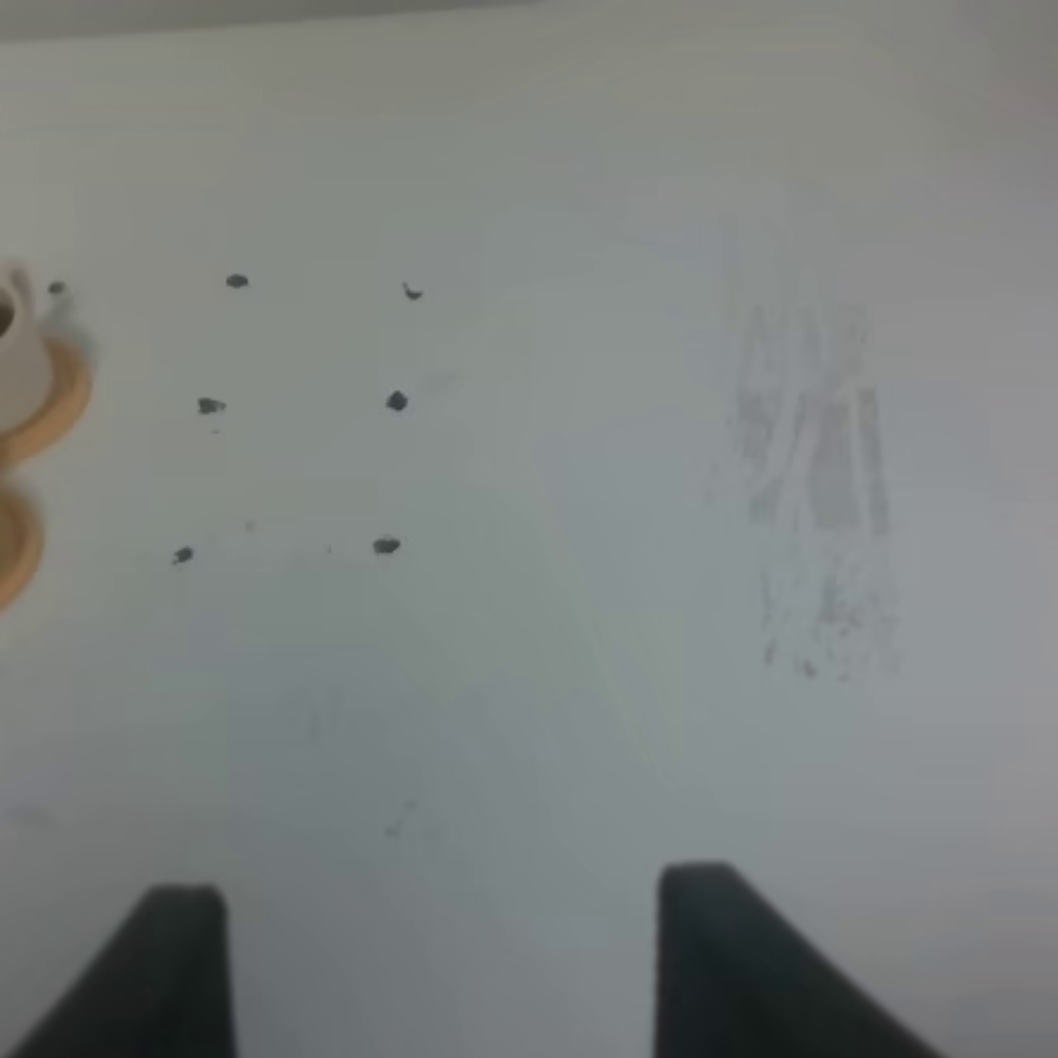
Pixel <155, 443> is 0cm above the table.
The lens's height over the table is 35cm.
